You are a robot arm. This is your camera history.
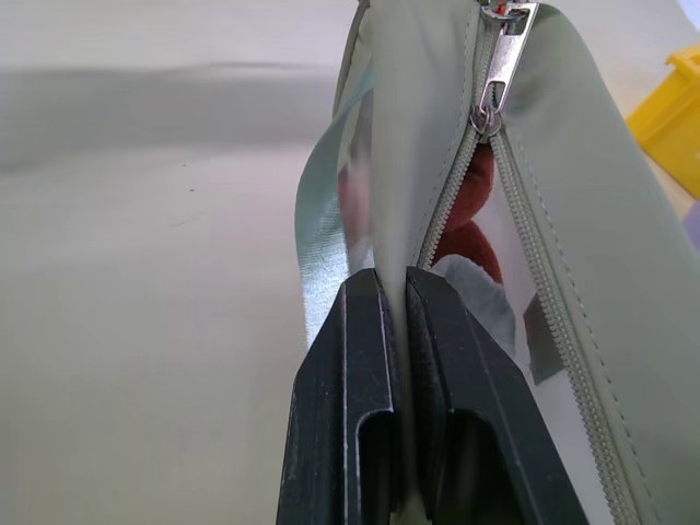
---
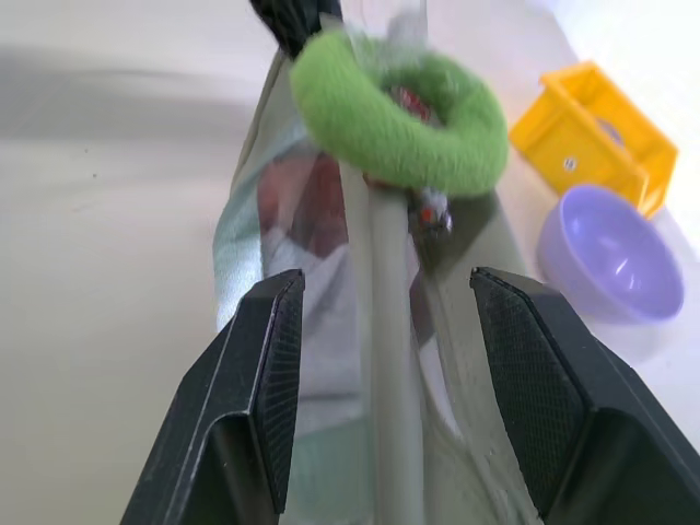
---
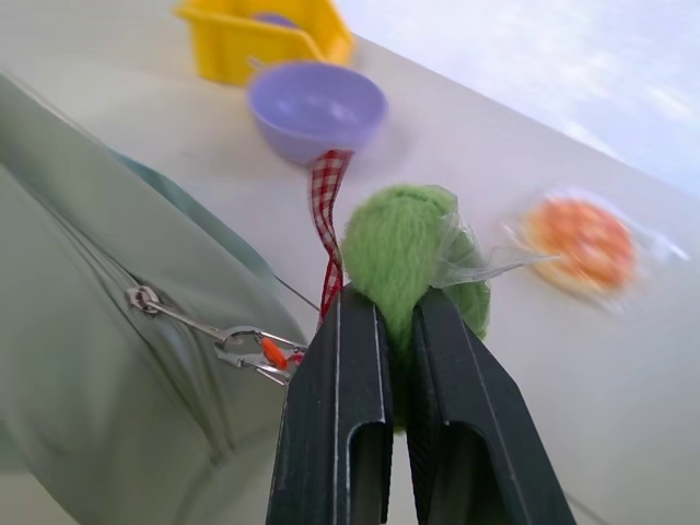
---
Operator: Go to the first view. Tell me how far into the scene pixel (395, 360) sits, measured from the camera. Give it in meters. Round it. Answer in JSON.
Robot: {"result_m": 0.07}
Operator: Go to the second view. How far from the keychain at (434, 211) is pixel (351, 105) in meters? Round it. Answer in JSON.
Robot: {"result_m": 0.04}
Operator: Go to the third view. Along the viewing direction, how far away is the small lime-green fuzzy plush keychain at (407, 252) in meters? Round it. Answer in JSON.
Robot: {"result_m": 0.08}
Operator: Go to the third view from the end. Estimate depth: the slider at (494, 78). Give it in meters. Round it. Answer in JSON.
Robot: {"result_m": 0.11}
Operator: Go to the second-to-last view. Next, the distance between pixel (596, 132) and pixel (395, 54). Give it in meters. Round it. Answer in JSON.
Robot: {"result_m": 0.37}
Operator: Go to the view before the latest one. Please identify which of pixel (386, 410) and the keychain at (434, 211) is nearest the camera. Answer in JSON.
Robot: {"result": "pixel (386, 410)"}
